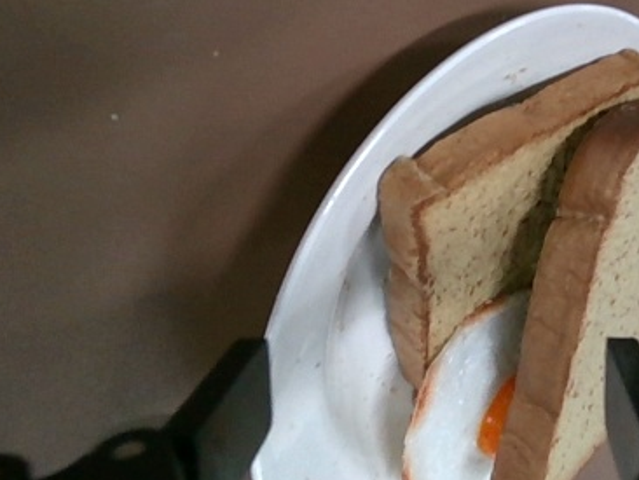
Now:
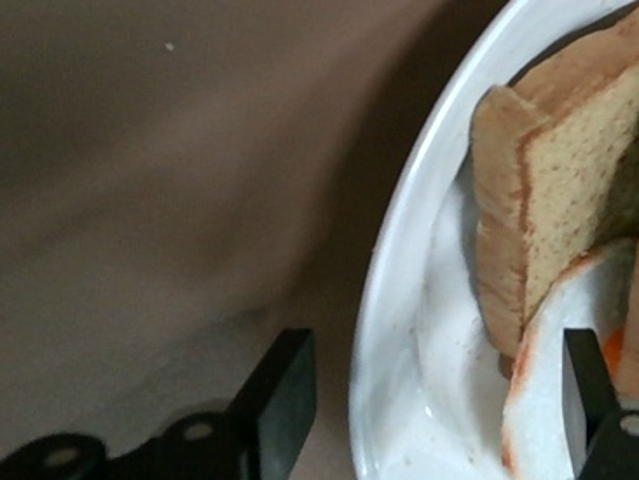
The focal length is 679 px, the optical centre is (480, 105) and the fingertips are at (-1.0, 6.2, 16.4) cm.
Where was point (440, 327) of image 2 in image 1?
[353, 359]
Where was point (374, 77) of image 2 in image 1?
[299, 141]
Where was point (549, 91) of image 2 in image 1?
[447, 164]
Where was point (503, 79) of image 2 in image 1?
[410, 150]
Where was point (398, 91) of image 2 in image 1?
[322, 153]
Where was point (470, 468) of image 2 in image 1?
out of view
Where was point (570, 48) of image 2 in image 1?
[475, 123]
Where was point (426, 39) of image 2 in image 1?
[350, 108]
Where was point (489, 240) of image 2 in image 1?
[397, 286]
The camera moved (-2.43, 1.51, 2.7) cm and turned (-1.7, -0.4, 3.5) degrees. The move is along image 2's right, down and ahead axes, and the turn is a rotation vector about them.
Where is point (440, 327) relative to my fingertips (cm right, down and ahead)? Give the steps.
Match in image 1: (353, 359)
Lens distortion: small
Corrected for the turn = (353, 359) rotated by (1.7, 0.4, -3.5) degrees = (374, 343)
Parallax in x = 374 - 440 = -66 px
Pixels from centre = 374 - 480 = -106 px
Depth = (focal length * move right - pixels from centre * move ahead) / parallax = (679 * (-2.43) - (-106) * 2.7) / (-66) = (-1649.97 - (-286.2)) / (-66) = -1363.77 / (-66) = 20.7 cm
Right of the camera = (x - centre x) * depth / focal length = (440 - 480) * 20.7 / 679 = -1.2 cm
Down from the camera = (y - centre y) * depth / focal length = (327 - 105) * 20.7 / 679 = 6.8 cm
Offset = (right, down, depth) - fingertips = (-1.2, 6.8, 20.7) - (-1.0, 6.2, 16.4) = (-0.2, 0.6, 4.3) cm
Is that point where the fingertips would close? no
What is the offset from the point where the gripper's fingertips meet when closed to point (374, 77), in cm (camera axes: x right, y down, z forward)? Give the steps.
Match in image 1: (299, 141)
Lens distortion: small
Corrected for the turn = (299, 141) rotated by (1.7, 0.4, -3.5) degrees = (306, 132)
Parallax in x = 306 - 374 = -68 px
Pixels from centre = 306 - 480 = -174 px
Depth = (focal length * move right - pixels from centre * move ahead) / parallax = (679 * (-2.43) - (-174) * 2.7) / (-68) = (-1649.97 - (-469.8)) / (-68) = -1180.17 / (-68) = 17.4 cm
Right of the camera = (x - centre x) * depth / focal length = (374 - 480) * 17.4 / 679 = -2.7 cm
Down from the camera = (y - centre y) * depth / focal length = (77 - 105) * 17.4 / 679 = -0.7 cm
Offset = (right, down, depth) - fingertips = (-2.7, -0.7, 17.4) - (-1.0, 6.2, 16.4) = (-1.7, -6.9, 1.0) cm
Is that point where the fingertips would close? no
